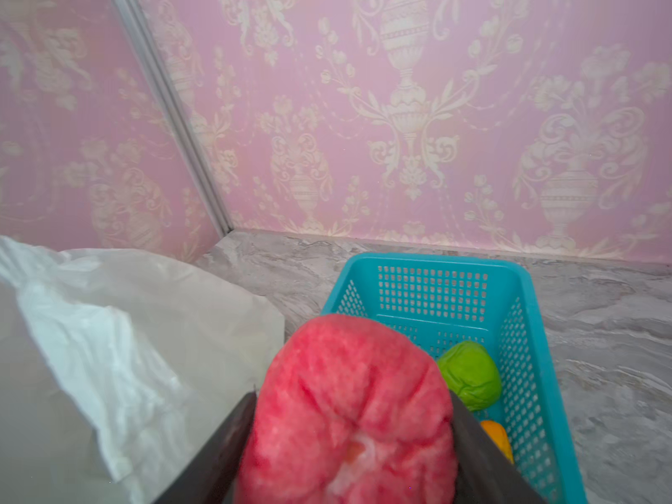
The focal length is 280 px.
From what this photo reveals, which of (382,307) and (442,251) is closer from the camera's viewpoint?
(382,307)

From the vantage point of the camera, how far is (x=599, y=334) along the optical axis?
0.39m

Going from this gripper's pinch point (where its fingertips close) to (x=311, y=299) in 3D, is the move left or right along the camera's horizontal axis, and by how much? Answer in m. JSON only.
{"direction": "left", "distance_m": 0.052}

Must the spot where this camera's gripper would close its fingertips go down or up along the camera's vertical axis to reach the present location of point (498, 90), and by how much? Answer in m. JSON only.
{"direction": "up", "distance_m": 0.295}

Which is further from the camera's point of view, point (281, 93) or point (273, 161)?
point (273, 161)

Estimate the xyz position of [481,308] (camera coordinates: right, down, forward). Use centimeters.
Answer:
(22.3, 8.1, 42.6)

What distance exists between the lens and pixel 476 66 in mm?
440

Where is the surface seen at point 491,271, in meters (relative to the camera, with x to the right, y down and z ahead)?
(0.224, 0.026, 0.399)

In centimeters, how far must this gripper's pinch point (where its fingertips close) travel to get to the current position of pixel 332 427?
2.5

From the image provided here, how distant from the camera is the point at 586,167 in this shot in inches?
17.73

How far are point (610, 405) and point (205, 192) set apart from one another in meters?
0.95

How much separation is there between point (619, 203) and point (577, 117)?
16.4 centimetres

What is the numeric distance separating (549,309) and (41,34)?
3.280ft

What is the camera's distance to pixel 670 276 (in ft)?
1.44

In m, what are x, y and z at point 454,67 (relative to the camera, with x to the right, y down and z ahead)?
(0.196, -0.285, 0.453)

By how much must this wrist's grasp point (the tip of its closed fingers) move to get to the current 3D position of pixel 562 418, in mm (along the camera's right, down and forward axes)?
(190, 85, 140)

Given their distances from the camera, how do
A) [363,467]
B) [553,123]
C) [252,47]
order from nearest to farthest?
[363,467] → [553,123] → [252,47]

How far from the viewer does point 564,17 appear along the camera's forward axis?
1.209 feet

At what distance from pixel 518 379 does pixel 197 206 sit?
0.86m

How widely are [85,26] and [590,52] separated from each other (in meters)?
0.90

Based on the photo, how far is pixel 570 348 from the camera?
386mm

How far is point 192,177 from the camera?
0.83 meters

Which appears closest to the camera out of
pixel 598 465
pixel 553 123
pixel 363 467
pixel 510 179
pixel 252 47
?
pixel 363 467

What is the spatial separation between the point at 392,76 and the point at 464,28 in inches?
4.97

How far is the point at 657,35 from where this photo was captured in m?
0.34

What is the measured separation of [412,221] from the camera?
0.65m

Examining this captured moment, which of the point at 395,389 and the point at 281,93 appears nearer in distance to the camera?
the point at 395,389
